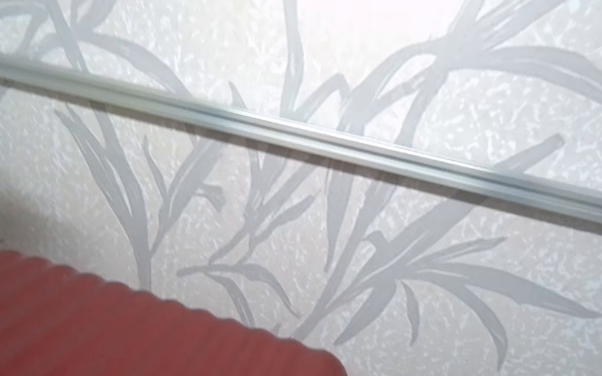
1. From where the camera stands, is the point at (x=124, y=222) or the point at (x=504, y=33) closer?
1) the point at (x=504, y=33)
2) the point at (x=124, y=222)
1
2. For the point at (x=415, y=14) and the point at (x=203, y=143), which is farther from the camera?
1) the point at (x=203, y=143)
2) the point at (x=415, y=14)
1
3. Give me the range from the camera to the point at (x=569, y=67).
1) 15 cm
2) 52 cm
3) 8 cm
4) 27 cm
2
